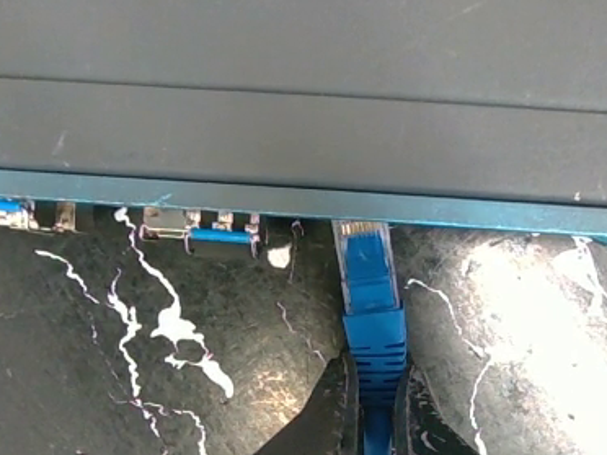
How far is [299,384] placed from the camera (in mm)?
153

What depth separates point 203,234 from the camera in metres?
0.121

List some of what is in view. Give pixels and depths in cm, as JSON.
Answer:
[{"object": "plug", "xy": [361, 269], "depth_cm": 12.8}, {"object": "switch", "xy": [359, 35], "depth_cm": 11.2}]

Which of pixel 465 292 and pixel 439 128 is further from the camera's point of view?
pixel 465 292

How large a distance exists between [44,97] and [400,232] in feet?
0.255

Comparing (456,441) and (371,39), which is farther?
(371,39)

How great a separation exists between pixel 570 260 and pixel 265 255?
0.073 m

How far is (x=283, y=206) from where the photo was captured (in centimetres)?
11.2

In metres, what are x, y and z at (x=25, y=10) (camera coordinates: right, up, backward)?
(-0.047, 0.037, -0.122)

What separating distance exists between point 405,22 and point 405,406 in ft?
0.223

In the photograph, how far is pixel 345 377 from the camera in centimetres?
12.8

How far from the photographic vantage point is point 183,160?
116 millimetres

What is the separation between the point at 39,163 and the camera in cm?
12.0

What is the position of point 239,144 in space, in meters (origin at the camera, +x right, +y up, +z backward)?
(-0.011, 0.014, -0.114)

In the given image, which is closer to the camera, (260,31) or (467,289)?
(260,31)

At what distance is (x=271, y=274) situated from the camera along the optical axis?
0.510 feet

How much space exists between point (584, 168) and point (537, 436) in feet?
0.236

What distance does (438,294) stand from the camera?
0.149 metres
